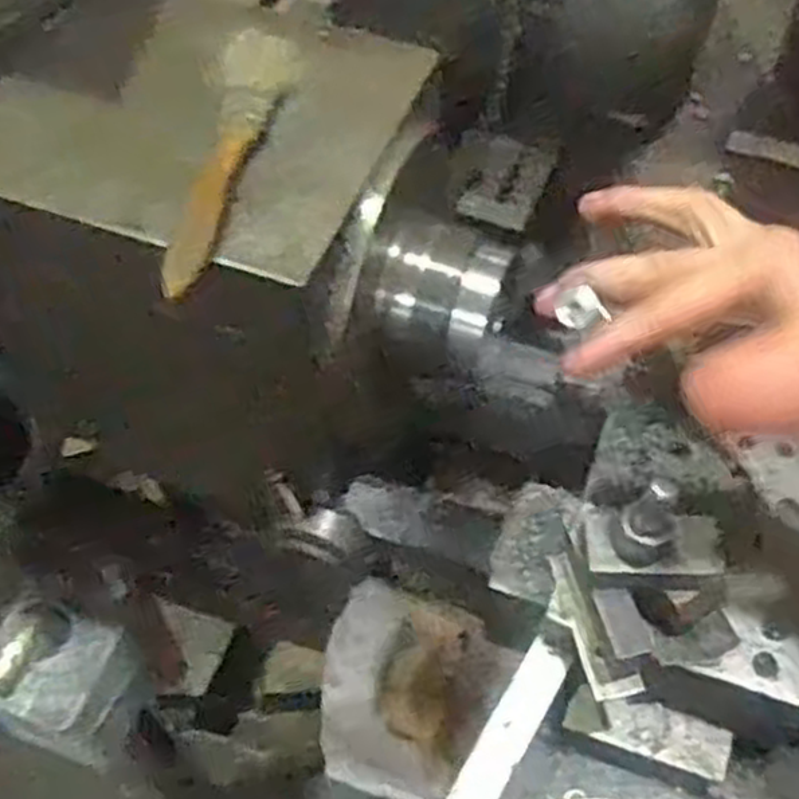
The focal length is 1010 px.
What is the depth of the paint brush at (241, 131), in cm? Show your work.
Edge pixels: (285, 36), (163, 296)
Physical size across the line of sight ≈ 11.7 cm
Size in the image = √((285 - 163)² + (296 - 36)²) = 287 px
Distance = focal length × physical size / size in the image = 1010 × 11.7 / 287 = 41.2 cm
